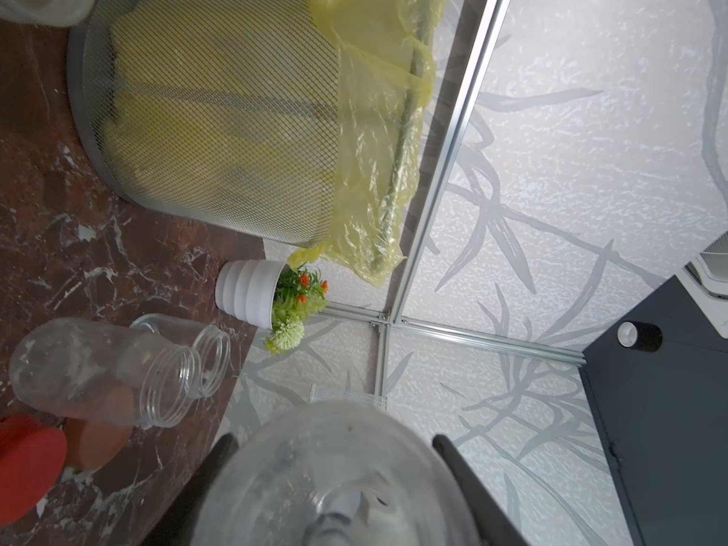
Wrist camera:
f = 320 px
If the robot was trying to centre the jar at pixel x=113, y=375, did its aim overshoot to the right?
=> yes
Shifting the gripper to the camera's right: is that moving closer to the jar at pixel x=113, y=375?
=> no
